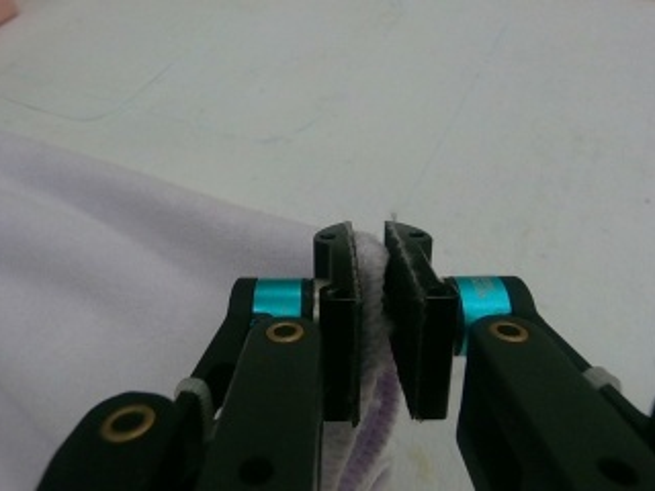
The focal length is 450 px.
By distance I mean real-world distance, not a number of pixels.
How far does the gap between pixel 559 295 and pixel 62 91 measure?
1.129 ft

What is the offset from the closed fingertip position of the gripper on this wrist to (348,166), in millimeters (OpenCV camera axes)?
(3, -47, 118)

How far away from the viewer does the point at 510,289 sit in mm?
82

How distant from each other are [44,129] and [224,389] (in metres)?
0.299

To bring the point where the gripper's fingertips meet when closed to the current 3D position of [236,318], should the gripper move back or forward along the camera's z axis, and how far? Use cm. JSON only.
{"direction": "back", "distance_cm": 3.2}

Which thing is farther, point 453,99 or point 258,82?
point 258,82

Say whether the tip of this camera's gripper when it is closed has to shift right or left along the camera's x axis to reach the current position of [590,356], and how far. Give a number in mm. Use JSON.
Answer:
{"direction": "right", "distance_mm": 86}

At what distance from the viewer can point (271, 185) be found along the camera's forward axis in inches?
9.08

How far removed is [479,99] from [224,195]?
14.9cm

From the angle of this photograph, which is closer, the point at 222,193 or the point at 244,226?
the point at 244,226

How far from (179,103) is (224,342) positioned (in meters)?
0.251

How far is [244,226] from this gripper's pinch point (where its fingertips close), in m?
0.083

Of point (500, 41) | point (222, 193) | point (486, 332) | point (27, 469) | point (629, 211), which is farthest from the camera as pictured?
point (500, 41)

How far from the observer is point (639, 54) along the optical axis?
0.249 metres

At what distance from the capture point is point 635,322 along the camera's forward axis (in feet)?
0.533

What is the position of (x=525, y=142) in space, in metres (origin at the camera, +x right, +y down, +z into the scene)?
(0.099, -0.052, 0.222)

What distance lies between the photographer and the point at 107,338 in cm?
17.8

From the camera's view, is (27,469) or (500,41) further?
(500,41)

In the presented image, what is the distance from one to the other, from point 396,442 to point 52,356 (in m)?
0.140

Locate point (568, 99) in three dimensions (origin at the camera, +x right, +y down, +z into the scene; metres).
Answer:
(0.128, -0.078, 0.236)

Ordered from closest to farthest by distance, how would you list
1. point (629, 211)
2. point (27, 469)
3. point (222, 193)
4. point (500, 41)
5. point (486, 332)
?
point (486, 332) < point (27, 469) < point (629, 211) < point (222, 193) < point (500, 41)

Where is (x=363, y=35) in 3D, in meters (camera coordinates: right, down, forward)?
(0.024, -0.142, 0.301)

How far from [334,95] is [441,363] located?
0.721 feet

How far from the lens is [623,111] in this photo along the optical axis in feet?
0.739

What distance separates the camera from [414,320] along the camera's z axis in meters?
0.080

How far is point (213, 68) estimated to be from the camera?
30.5cm

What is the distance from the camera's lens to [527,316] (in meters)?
0.078
